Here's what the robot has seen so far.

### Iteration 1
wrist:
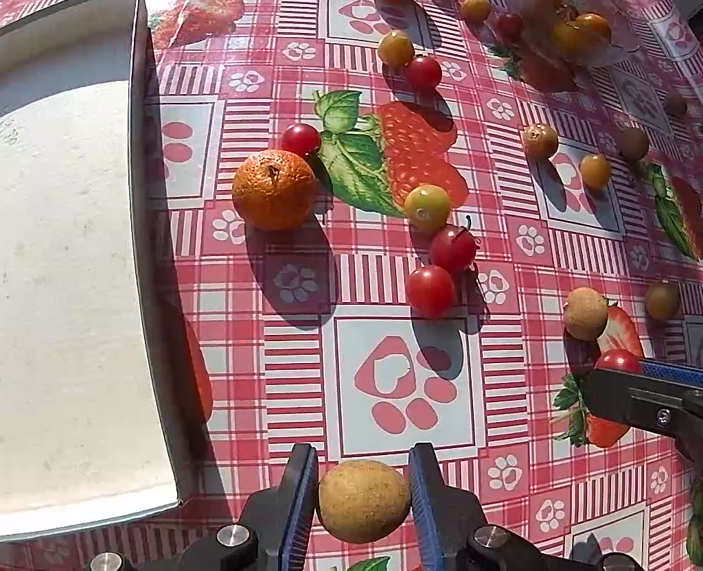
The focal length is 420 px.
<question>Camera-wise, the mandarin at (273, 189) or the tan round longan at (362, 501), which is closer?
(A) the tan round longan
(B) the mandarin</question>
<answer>A</answer>
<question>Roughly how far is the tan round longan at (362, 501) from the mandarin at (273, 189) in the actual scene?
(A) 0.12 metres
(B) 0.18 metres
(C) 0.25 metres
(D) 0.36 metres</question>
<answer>A</answer>
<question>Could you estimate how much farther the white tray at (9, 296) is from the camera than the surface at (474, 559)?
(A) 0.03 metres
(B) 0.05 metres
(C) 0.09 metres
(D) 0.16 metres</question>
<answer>C</answer>

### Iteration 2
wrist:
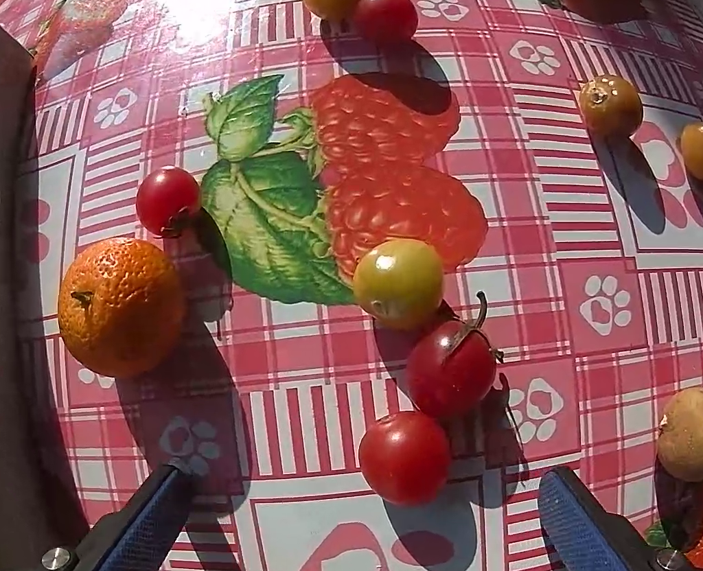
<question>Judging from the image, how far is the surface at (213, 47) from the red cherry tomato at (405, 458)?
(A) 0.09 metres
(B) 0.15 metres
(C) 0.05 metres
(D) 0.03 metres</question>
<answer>B</answer>

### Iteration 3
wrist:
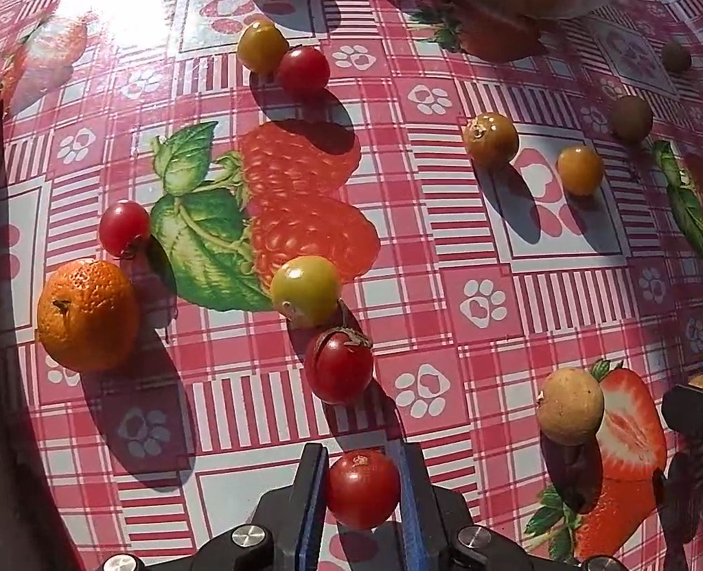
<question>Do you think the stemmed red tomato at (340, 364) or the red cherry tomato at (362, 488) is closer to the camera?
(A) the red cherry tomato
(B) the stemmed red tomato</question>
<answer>A</answer>

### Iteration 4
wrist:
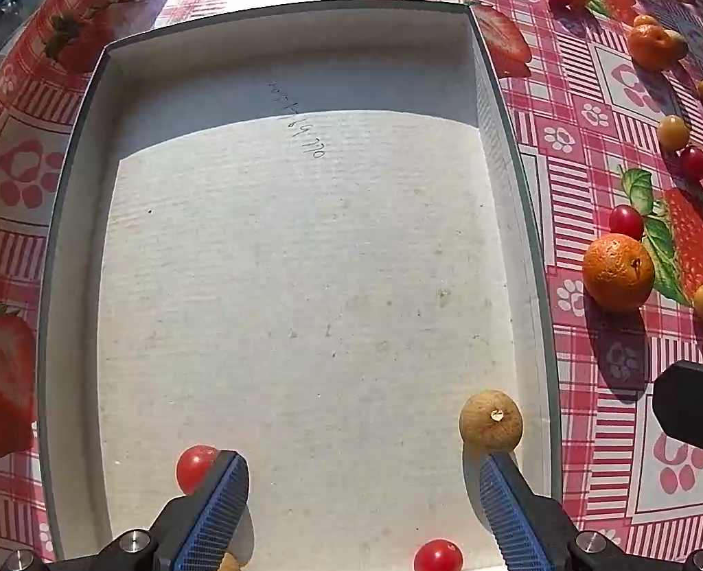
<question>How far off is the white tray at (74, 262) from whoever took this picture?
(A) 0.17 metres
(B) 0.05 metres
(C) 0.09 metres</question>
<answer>A</answer>
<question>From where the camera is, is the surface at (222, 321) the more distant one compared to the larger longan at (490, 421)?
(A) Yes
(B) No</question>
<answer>A</answer>

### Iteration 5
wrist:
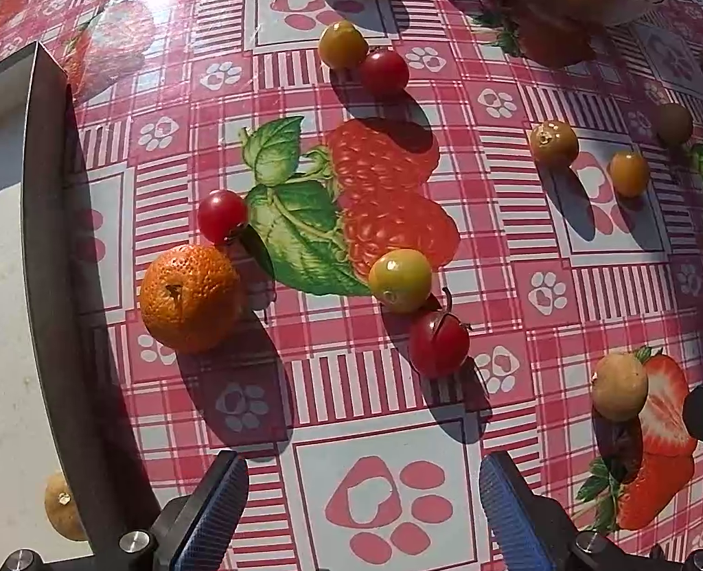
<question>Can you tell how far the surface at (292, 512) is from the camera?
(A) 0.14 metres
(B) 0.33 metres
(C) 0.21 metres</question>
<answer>A</answer>

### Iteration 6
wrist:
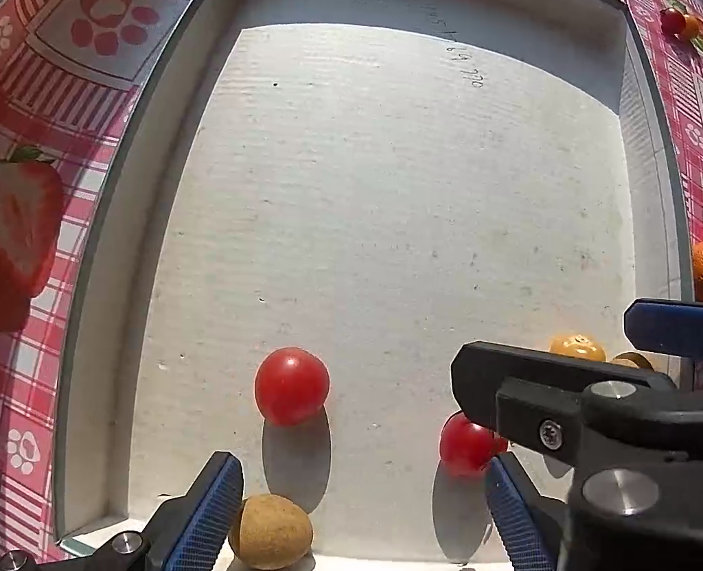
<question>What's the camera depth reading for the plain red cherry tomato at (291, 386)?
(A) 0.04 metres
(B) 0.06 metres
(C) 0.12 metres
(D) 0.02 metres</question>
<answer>C</answer>
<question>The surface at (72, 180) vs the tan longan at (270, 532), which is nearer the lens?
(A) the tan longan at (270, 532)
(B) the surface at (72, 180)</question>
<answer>A</answer>
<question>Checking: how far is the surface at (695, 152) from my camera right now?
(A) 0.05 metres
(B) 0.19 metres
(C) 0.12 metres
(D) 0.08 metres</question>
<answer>B</answer>
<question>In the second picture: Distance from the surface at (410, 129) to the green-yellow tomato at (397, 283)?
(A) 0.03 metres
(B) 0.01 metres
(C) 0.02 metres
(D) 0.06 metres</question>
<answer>D</answer>
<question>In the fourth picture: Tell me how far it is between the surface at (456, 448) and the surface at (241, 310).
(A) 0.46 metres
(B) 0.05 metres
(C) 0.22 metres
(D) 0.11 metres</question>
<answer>D</answer>
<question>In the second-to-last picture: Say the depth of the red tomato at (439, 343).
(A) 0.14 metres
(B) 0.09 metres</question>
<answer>A</answer>
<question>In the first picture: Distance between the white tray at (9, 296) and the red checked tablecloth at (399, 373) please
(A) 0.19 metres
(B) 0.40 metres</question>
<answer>A</answer>
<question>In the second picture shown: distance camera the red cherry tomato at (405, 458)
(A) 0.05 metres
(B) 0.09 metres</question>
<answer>B</answer>
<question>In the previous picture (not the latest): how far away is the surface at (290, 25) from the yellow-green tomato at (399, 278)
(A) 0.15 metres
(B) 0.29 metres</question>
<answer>A</answer>
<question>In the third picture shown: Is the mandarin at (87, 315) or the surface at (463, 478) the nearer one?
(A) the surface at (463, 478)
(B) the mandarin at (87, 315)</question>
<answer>B</answer>
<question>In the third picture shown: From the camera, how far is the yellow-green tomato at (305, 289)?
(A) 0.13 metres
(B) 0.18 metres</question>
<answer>A</answer>
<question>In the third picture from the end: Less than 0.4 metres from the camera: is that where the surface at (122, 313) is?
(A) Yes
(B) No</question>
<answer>A</answer>
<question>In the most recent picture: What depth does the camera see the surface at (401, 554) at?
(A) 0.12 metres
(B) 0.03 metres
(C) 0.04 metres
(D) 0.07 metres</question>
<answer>A</answer>
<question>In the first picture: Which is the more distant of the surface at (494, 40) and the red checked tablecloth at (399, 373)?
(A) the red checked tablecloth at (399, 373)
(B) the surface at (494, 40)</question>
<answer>B</answer>
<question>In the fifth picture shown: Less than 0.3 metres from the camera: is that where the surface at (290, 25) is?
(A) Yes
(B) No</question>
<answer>A</answer>
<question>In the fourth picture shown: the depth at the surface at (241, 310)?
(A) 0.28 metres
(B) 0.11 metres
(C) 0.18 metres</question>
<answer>C</answer>
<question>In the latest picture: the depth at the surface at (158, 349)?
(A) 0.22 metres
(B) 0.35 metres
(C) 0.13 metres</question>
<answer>C</answer>
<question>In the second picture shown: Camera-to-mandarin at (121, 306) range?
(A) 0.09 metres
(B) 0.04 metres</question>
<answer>A</answer>
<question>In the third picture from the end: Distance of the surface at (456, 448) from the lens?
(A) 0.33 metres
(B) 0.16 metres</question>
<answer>B</answer>
